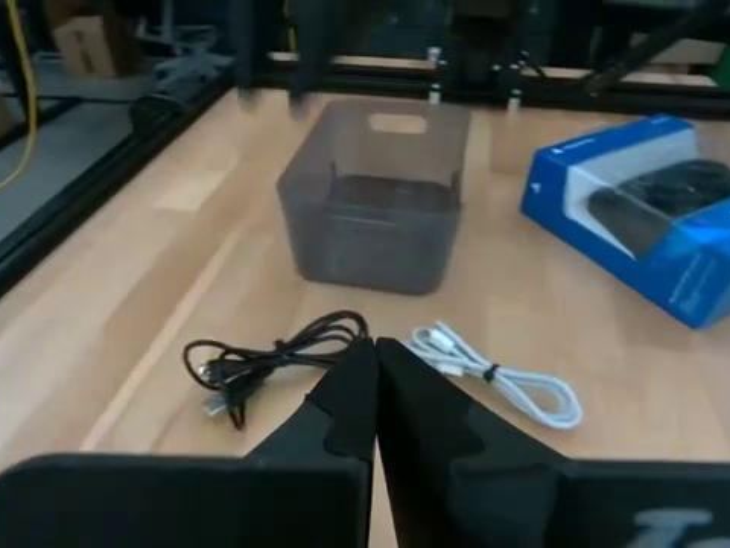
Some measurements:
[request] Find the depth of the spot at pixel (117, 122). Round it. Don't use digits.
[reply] one hundred two inches
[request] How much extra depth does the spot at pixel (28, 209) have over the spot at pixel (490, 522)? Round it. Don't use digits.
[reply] seventy-four inches
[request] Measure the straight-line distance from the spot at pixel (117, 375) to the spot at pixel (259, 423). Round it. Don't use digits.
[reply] four inches
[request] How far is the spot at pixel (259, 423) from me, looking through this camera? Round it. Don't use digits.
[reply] twelve inches
